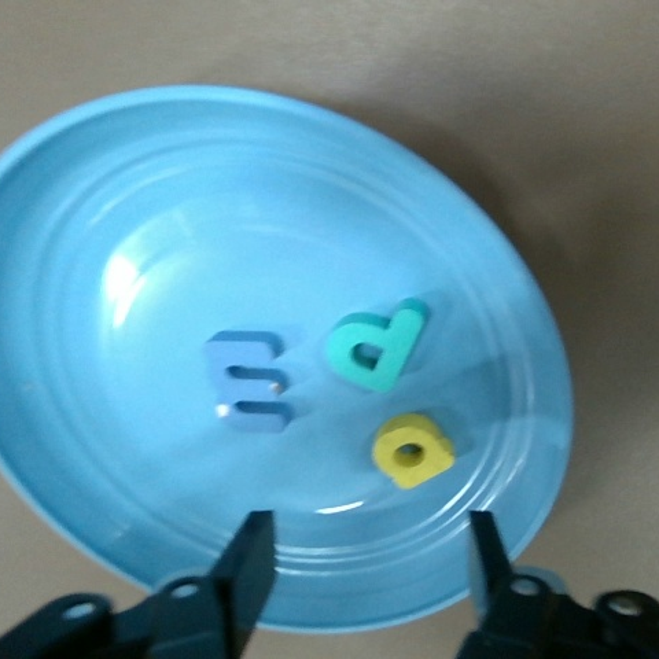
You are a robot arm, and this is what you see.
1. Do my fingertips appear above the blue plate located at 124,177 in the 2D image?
No.
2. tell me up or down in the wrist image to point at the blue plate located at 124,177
Up.
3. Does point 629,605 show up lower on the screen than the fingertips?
Yes.
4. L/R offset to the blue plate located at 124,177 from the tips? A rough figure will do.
Left: 70 mm.
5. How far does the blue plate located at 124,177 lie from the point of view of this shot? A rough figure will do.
152 mm.
